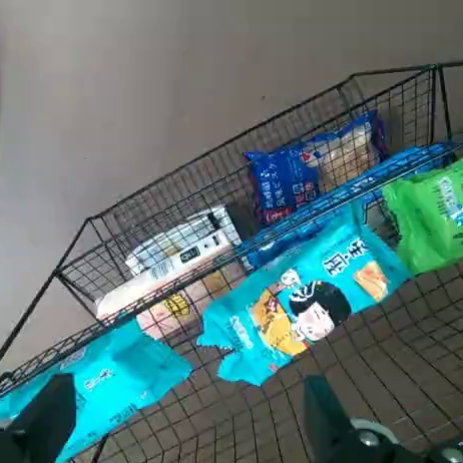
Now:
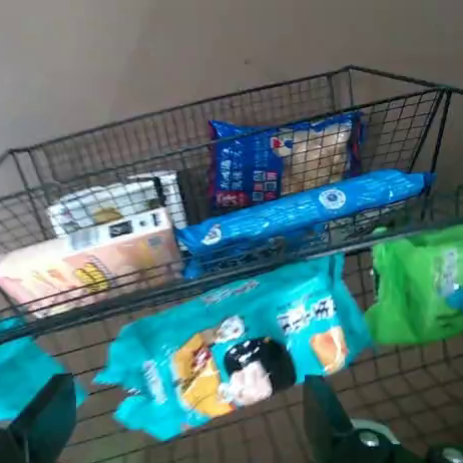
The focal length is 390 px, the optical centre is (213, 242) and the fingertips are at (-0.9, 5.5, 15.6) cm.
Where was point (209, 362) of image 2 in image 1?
[278, 307]
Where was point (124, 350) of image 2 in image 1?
[213, 314]
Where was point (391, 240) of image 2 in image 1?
[393, 183]
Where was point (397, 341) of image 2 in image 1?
[430, 267]
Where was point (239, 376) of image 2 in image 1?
[304, 316]
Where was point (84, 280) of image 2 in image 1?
[170, 308]
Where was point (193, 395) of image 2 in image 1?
[273, 336]
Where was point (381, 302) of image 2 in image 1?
[406, 237]
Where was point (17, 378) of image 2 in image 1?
[142, 357]
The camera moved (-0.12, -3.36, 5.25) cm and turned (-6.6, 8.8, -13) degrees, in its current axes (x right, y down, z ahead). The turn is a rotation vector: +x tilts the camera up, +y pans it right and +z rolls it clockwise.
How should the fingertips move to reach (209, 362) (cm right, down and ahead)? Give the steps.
Same point in image 1: (278, 307)
Lens distortion: small
With the camera's turn undone = (278, 307) rotated by (6.6, -8.8, 13) degrees = (207, 267)
Disparity in y = 267 - 362 = -95 px
Pixels from centre = 267 - 242 = 25 px
Depth = (focal length * move down - pixels from centre * move ahead) / disparity = (390 * (-3.36) - 25 * 5.25) / (-95) = (-1310.4 - 131.25) / (-95) = -1441.65 / (-95) = 15.2 cm
Right of the camera = (x - centre x) * depth / focal length = (209 - 213) * 15.2 / 390 = -0.2 cm
Down from the camera = (y - centre y) * depth / focal length = (362 - 242) * 15.2 / 390 = 4.7 cm
From the fingertips = (right, down, depth) - fingertips = (-0.2, 4.7, 15.2) - (-0.9, 5.5, 15.6) = (0.7, -0.8, -0.4) cm
Between the fingers? yes
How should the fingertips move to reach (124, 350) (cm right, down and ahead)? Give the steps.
Same point in image 1: (213, 314)
Lens distortion: small
With the camera's turn undone = (213, 314) rotated by (6.6, -8.8, 13) degrees = (142, 261)
Disparity in y = 261 - 350 = -89 px
Pixels from centre = 261 - 242 = 19 px
Depth = (focal length * move down - pixels from centre * move ahead) / disparity = (390 * (-3.36) - 19 * 5.25) / (-89) = (-1310.4 - 99.75) / (-89) = -1410.15 / (-89) = 15.8 cm
Right of the camera = (x - centre x) * depth / focal length = (124 - 213) * 15.8 / 390 = -3.6 cm
Down from the camera = (y - centre y) * depth / focal length = (350 - 242) * 15.8 / 390 = 4.4 cm
From the fingertips = (right, down, depth) - fingertips = (-3.6, 4.4, 15.8) - (-0.9, 5.5, 15.6) = (-2.7, -1.1, 0.2) cm
Between the fingers? maybe
